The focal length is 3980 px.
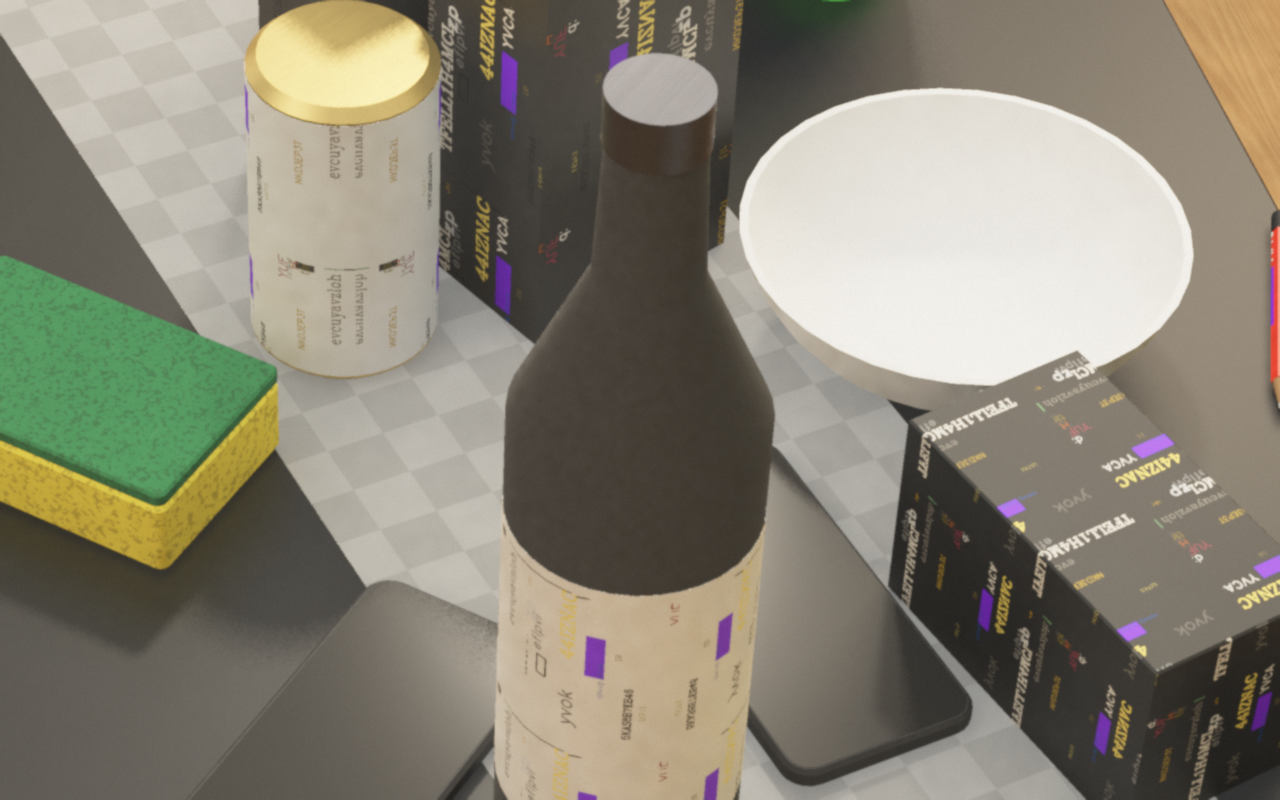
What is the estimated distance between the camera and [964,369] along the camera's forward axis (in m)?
1.41

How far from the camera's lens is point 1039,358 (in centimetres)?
141.4

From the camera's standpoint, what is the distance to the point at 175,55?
5.003 feet

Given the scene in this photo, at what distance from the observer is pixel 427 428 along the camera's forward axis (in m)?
1.38

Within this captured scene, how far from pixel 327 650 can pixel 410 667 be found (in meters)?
0.03

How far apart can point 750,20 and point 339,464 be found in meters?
0.30

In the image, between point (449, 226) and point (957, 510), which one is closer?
point (957, 510)

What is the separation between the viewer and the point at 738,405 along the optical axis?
43.18 inches

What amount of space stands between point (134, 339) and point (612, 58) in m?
0.19

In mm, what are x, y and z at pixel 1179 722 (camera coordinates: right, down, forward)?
(166, 99, 1229)

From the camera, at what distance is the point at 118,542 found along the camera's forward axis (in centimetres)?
132.3

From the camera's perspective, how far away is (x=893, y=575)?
132.6 centimetres

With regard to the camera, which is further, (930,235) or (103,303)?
(930,235)

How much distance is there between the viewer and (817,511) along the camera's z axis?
1.35 m

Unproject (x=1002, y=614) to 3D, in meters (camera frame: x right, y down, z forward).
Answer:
(0.116, 0.068, 1.272)

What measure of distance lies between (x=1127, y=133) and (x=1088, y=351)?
0.458ft

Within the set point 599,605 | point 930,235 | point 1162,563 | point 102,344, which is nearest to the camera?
point 599,605
